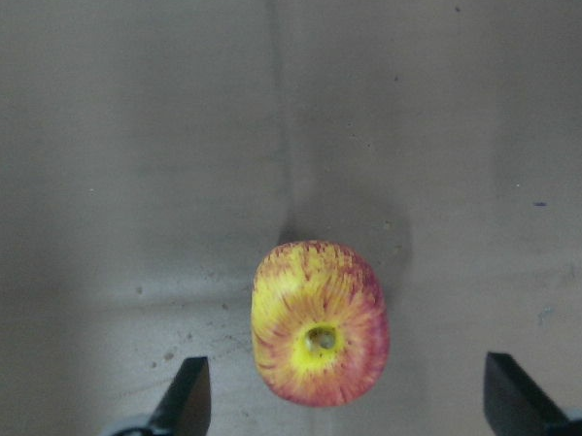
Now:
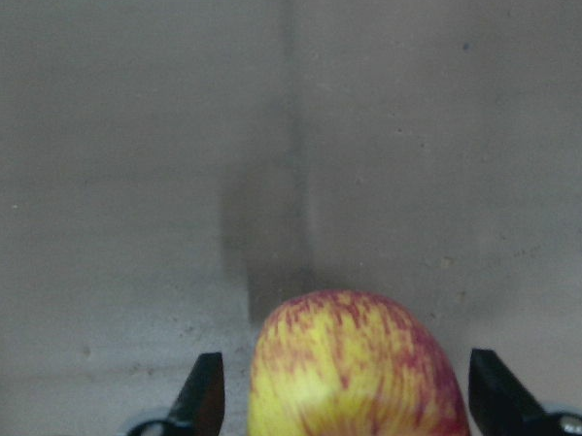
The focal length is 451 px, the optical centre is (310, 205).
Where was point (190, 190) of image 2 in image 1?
[212, 177]
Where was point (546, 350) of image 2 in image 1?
[458, 286]
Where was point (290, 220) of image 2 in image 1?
[279, 197]
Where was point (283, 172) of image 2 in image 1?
[274, 164]
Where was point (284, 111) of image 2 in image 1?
[275, 123]
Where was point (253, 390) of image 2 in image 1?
[255, 290]
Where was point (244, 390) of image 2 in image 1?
[250, 301]
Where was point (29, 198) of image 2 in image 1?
[102, 184]
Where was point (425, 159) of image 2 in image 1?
[370, 155]
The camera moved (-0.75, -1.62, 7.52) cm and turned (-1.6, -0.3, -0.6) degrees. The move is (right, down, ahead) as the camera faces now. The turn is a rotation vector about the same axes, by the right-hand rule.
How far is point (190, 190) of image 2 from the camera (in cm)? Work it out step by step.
In image 1: (212, 177)
Lens distortion: small
Without the rotation = (212, 177) rotated by (1.6, 0.3, 0.6) degrees = (215, 163)
Parallax in y = 163 - 190 = -27 px
Pixels from centre = 163 - 205 = -42 px
Depth = (focal length * move down - pixels from centre * move ahead) / parallax = (451 * (-1.62) - (-42) * 7.52) / (-27) = (-730.62 - (-315.84)) / (-27) = -414.78 / (-27) = 15.4 cm
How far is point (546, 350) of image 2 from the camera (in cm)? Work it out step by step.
In image 1: (458, 286)
Lens distortion: small
Without the rotation = (458, 286) rotated by (1.6, 0.3, 0.6) degrees = (459, 275)
Parallax in x = 459 - 546 = -87 px
Pixels from centre = 459 - 310 = 149 px
Depth = (focal length * move right - pixels from centre * move ahead) / parallax = (451 * (-0.75) - 149 * 7.52) / (-87) = (-338.25 - 1120.48) / (-87) = -1458.73 / (-87) = 16.8 cm
